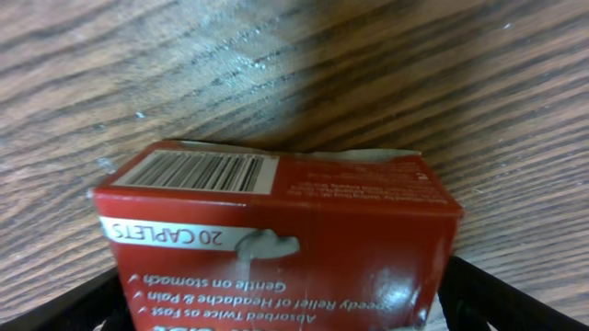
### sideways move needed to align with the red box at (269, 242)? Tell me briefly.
Roughly 0.4cm to the left for the red box at (269, 242).

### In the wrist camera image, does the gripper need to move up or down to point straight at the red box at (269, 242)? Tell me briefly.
Up in the wrist-cam view.

